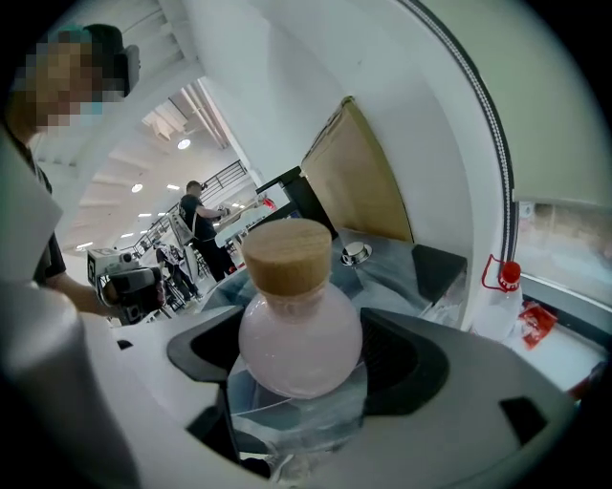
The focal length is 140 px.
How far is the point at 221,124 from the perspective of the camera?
3803mm

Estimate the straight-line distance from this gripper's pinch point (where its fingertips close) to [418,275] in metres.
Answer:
0.118

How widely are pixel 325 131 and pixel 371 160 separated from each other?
107 millimetres

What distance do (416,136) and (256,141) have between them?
3.665 feet

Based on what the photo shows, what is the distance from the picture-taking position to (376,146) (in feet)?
0.499

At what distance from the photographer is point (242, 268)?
504 mm

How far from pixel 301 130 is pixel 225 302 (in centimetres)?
62.0

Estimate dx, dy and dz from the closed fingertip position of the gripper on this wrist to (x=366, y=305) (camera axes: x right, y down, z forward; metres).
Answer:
(0.066, 0.009, 0.019)

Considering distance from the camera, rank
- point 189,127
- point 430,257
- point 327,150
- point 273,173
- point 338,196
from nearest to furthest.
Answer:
point 430,257, point 327,150, point 338,196, point 273,173, point 189,127

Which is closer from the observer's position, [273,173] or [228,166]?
[273,173]

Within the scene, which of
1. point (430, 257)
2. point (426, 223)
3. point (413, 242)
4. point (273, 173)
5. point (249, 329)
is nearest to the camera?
point (249, 329)

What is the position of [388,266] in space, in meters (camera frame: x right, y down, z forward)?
(0.096, 0.030, 0.150)

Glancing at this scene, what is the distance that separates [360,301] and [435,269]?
8.0cm

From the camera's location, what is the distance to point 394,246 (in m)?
0.173

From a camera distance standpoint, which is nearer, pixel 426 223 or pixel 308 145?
pixel 426 223

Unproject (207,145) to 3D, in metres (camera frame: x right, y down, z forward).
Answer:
(-4.143, -4.021, 4.723)

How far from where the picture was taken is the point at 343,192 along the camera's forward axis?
0.935 feet

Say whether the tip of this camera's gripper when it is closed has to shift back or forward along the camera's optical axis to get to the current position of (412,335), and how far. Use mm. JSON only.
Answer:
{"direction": "back", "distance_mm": 65}

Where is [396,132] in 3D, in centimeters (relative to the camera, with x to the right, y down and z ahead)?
(10.0, -11.9, 12.0)

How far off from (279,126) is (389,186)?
462mm

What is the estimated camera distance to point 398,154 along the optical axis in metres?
0.136

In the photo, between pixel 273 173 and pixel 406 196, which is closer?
pixel 406 196

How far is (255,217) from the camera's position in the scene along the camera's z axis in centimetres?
137.8

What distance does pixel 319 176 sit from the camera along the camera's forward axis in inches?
13.51

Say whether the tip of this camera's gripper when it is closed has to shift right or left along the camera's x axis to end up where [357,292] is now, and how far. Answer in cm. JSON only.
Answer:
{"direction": "right", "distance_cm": 6.3}

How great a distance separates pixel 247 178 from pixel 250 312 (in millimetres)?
7007

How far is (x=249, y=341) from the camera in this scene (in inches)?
2.44
